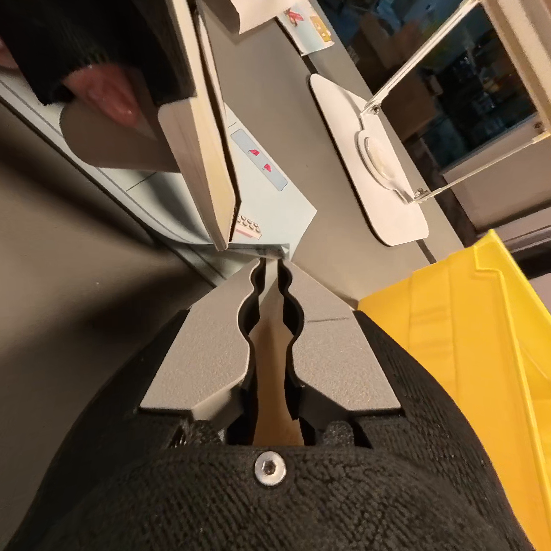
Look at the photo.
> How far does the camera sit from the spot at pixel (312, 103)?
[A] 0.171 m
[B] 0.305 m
[B] 0.305 m
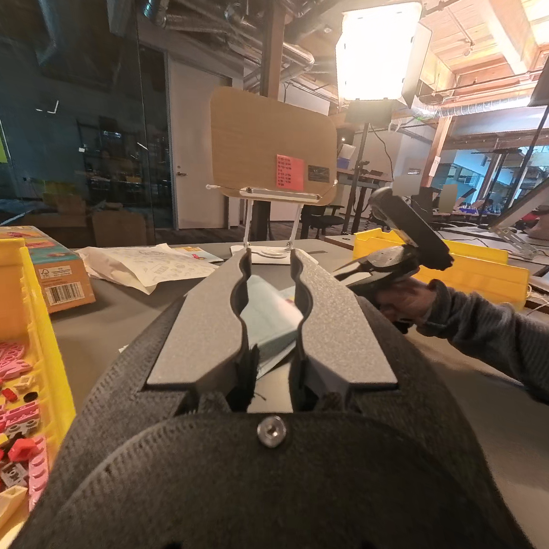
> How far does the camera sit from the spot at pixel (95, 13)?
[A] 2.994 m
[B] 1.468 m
[A] 2.994 m
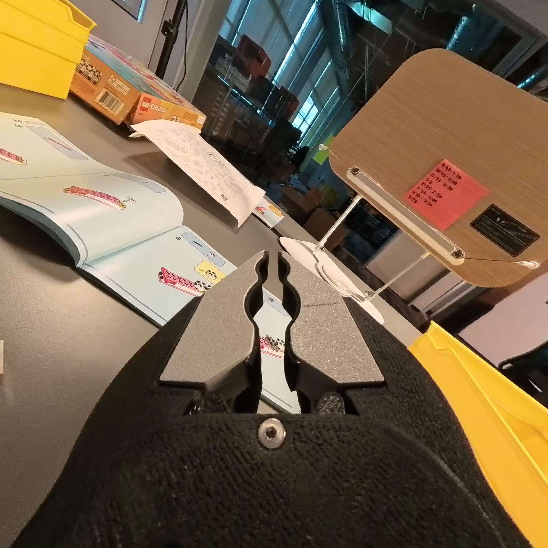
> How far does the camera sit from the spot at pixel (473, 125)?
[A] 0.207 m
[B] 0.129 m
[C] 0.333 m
[C] 0.333 m
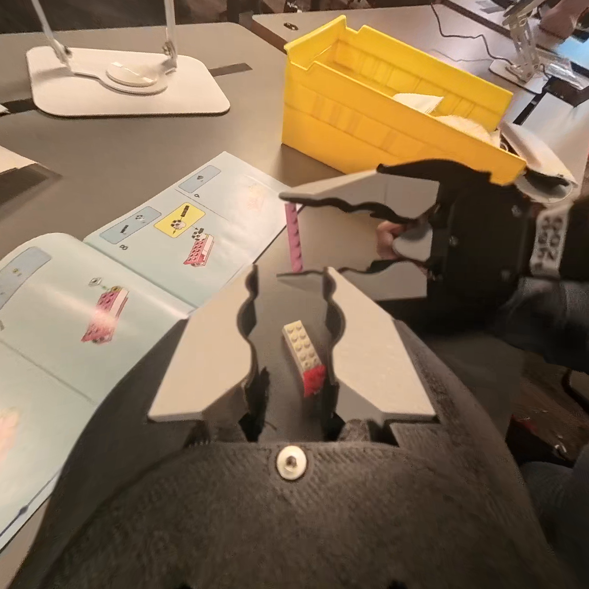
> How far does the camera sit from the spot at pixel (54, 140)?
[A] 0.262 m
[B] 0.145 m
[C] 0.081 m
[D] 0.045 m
[A] 0.262 m
